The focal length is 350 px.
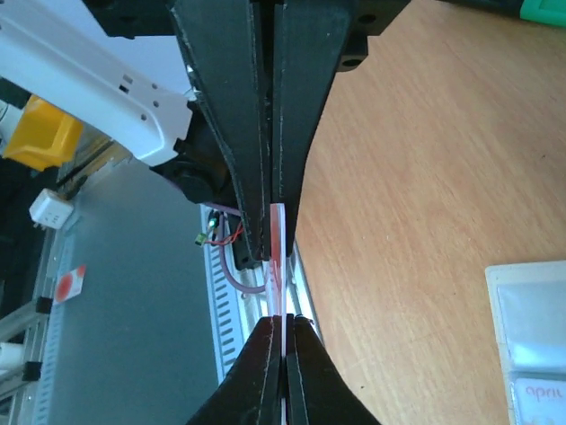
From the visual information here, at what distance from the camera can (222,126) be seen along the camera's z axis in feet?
0.31

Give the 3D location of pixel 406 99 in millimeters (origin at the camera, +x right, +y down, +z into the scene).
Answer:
(139, -128, 396)

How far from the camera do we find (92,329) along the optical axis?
55.3 cm

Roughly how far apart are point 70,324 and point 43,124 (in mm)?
454

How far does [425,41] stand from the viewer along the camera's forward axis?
413 millimetres

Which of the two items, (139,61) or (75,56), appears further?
(139,61)

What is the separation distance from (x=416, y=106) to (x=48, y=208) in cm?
71.7

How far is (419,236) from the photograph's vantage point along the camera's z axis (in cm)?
33.0

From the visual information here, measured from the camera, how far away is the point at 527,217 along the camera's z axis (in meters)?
0.29

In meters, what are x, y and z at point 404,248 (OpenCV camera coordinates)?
(0.115, 0.034, 0.333)

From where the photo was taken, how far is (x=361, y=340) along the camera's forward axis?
1.060ft

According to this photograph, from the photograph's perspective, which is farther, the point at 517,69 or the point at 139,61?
the point at 139,61

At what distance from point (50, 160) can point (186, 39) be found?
790mm

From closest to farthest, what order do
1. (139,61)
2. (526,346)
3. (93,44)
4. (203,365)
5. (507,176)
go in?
(526,346), (93,44), (507,176), (203,365), (139,61)

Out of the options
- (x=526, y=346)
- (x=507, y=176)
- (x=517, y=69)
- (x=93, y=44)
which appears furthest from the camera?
(x=517, y=69)

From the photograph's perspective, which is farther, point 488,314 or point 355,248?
point 355,248

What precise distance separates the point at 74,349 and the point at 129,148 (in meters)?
0.41

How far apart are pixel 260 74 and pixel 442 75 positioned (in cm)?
36.0

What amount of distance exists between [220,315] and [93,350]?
254mm

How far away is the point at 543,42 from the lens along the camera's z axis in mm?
334

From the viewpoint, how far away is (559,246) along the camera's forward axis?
26.8 centimetres

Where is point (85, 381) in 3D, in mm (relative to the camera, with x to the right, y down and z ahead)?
(-289, 247, 513)

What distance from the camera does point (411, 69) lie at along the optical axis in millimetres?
409
